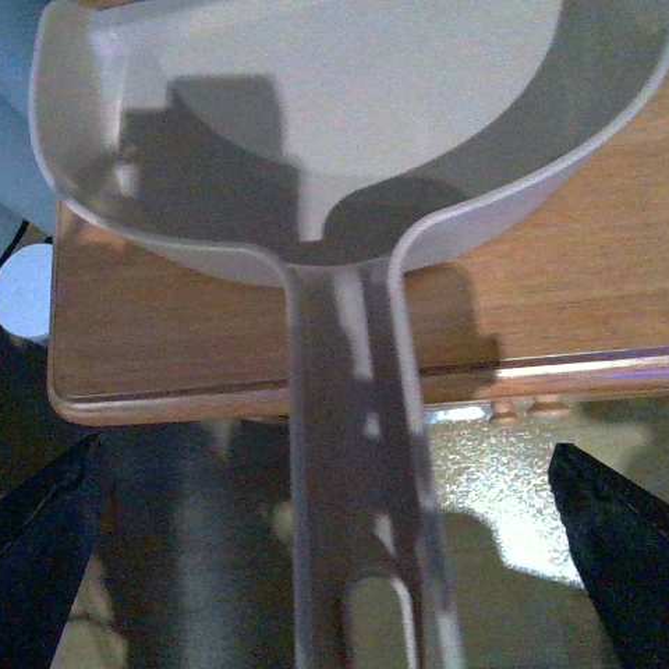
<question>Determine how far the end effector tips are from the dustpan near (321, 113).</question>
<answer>around 17.6 cm</answer>
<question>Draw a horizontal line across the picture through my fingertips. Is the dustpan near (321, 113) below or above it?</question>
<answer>above</answer>
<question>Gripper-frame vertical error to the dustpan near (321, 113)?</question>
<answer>3.6 cm up</answer>
